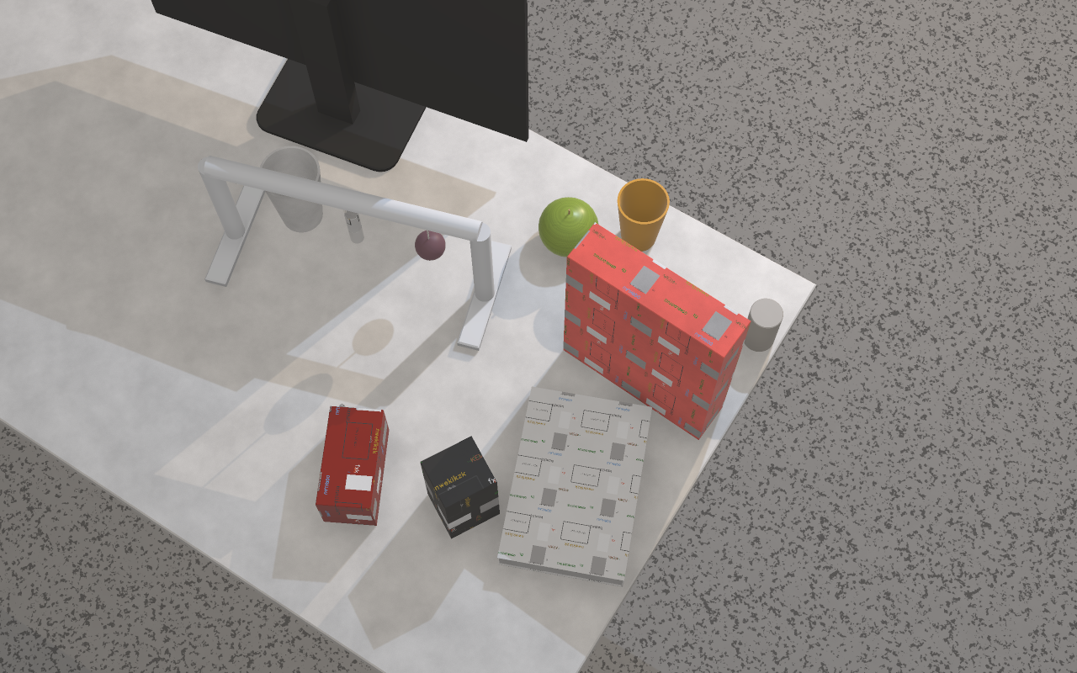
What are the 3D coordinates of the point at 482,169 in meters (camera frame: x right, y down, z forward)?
(-0.079, -0.236, 1.972)

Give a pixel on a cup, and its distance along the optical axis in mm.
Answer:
(642,208), 1906 mm

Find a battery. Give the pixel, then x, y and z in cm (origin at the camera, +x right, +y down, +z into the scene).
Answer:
(354, 226), at (-23.6, -14.1, 178.6)

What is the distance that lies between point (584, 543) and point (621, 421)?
16.9cm

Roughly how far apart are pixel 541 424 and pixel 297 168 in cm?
46.2

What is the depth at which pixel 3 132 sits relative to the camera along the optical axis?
1998 mm

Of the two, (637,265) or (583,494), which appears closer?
(637,265)

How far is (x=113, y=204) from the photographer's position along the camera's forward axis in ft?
6.395

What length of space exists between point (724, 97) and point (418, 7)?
1.268 m

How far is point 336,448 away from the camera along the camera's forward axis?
1.724 m

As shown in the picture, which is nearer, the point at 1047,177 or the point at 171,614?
the point at 171,614

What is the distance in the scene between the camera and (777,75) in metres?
2.885

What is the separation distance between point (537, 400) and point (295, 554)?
0.362 meters

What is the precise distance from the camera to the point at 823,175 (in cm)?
278.7

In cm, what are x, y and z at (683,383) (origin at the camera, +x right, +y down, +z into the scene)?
(17.6, 5.7, 168.8)

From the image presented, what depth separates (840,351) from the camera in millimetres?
2631

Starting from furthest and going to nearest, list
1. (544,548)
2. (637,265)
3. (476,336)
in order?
(476,336), (544,548), (637,265)

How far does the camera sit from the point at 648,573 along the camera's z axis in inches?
96.74

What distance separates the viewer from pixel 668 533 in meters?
2.486
